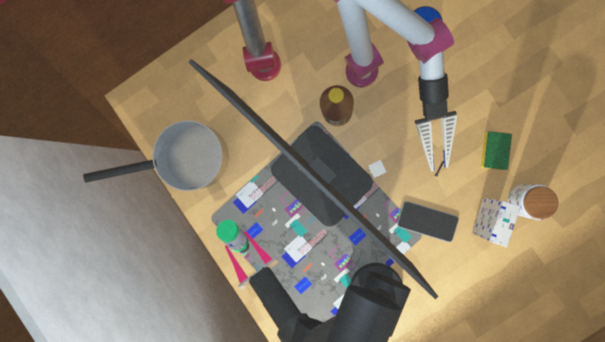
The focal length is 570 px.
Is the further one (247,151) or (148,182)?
(148,182)

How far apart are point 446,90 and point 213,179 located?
0.59 m

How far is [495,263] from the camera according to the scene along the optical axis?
4.654 ft

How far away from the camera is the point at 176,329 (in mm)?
1562

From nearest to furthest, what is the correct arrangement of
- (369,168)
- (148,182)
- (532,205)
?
(532,205), (369,168), (148,182)

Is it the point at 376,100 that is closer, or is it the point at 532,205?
the point at 532,205

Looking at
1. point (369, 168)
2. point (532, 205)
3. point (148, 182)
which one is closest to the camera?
point (532, 205)

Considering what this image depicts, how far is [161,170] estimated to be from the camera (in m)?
1.41

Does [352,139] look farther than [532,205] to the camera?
Yes

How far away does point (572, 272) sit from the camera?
1406 mm

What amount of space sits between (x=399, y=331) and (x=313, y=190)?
413 millimetres

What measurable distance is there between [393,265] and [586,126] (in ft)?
1.91

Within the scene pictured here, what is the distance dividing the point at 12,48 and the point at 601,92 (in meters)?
2.14

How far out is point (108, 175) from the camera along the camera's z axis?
4.496 ft

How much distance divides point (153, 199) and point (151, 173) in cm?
20.4

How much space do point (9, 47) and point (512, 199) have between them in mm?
2022

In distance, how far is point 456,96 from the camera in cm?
142.7

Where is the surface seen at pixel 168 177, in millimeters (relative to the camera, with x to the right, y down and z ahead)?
(-333, 17, 1429)

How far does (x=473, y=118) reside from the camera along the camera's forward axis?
142.4cm

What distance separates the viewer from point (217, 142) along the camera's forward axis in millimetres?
1463

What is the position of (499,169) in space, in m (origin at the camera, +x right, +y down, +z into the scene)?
(0.475, -0.004, 1.387)

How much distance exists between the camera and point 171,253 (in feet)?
6.20

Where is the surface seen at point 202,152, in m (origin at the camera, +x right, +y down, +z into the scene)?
(-0.256, -0.048, 1.466)
